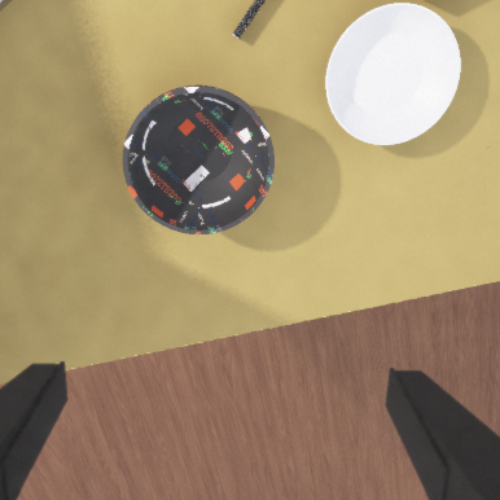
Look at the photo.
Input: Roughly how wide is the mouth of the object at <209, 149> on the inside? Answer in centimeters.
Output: 10.0
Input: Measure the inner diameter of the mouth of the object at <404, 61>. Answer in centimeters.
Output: 9.4
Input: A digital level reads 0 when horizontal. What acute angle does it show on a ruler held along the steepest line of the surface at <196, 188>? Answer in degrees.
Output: 34
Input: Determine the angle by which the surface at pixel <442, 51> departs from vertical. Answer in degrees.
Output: 45
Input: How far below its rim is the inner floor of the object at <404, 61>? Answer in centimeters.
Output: 1.9
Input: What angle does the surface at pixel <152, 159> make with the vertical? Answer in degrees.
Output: 49
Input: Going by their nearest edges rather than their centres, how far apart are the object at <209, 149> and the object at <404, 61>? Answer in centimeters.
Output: 5.0
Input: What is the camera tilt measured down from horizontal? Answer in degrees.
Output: 65
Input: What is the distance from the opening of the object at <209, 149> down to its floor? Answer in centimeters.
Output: 4.2
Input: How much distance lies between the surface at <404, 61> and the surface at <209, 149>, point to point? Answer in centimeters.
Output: 15.9
